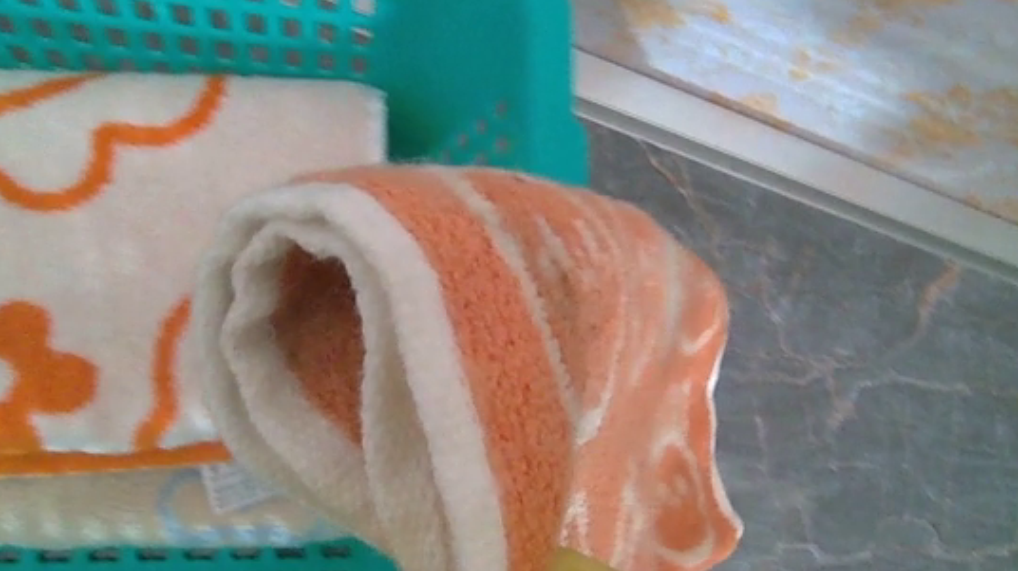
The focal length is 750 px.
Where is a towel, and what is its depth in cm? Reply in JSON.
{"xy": [57, 198], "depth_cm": 22.5}
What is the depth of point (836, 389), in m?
0.319
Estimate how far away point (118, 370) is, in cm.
22.0
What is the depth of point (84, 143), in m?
0.229
